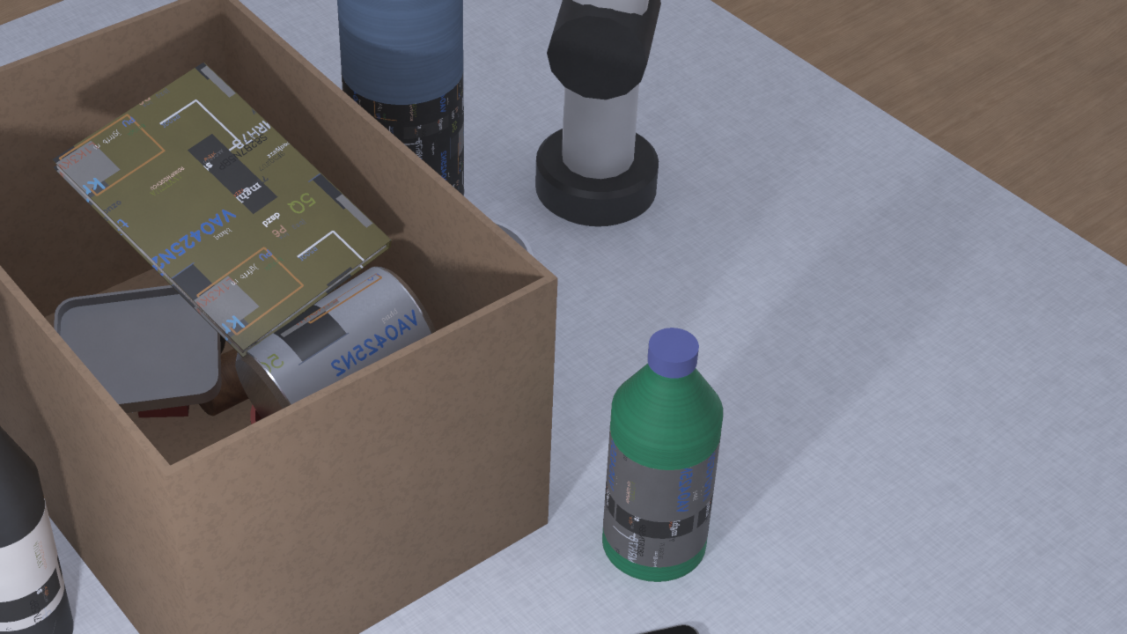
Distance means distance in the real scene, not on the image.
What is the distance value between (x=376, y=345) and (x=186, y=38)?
0.993ft

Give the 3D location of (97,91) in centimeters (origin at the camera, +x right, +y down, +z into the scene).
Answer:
(-32.0, -15.5, 129.4)

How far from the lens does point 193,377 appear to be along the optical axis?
4.214 ft

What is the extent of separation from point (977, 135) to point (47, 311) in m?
1.607

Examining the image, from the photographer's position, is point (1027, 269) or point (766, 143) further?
point (766, 143)

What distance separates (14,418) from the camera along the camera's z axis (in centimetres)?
120.8

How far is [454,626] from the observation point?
46.91 inches

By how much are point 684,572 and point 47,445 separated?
411 millimetres

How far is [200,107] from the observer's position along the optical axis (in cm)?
122.9

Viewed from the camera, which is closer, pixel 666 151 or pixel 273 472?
pixel 273 472

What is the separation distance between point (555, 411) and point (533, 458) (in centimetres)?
13.5

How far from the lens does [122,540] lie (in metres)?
1.114

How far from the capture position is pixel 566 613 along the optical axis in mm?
1202

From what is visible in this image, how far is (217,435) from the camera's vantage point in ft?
4.267

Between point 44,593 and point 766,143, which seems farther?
point 766,143

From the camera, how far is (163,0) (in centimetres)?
168.7

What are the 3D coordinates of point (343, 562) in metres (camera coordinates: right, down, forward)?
(-0.132, 0.147, 1.130)
